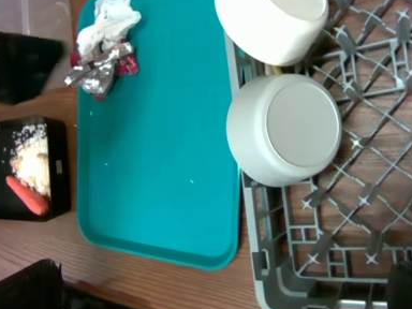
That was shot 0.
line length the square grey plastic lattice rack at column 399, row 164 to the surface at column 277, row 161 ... 6.0 inches
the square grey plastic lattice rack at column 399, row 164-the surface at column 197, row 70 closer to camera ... the square grey plastic lattice rack at column 399, row 164
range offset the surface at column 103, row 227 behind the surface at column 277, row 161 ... 11.1 inches
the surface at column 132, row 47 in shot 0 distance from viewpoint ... 21.3 inches
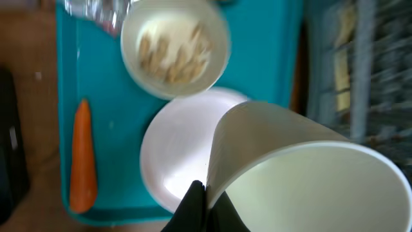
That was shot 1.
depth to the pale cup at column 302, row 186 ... 5.0 inches
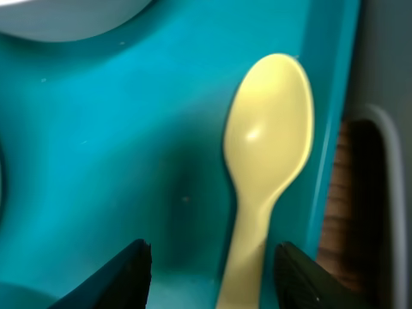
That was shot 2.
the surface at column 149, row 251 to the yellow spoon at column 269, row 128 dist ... 2.5 inches
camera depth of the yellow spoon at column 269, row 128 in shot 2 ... 4.2 inches
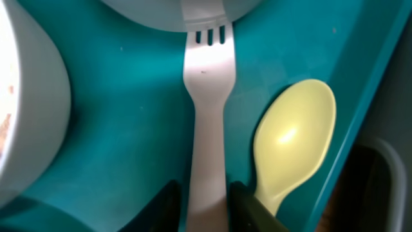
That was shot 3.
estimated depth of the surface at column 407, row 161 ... 3.3 inches
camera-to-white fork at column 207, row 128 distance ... 3.8 inches
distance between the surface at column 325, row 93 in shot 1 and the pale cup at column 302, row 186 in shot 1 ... 7.6 inches
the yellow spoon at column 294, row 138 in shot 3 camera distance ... 3.9 inches
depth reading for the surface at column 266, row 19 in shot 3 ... 4.4 inches
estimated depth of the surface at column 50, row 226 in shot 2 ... 4.5 inches
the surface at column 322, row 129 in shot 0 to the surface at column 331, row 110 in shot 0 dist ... 0.8 inches
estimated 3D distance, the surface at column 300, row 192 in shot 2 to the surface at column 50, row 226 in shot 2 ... 4.0 inches
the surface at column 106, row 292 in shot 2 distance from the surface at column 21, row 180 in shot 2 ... 3.2 inches
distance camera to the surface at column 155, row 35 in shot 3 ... 4.3 inches
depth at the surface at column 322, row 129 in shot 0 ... 13.0 inches
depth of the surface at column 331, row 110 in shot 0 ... 13.2 inches
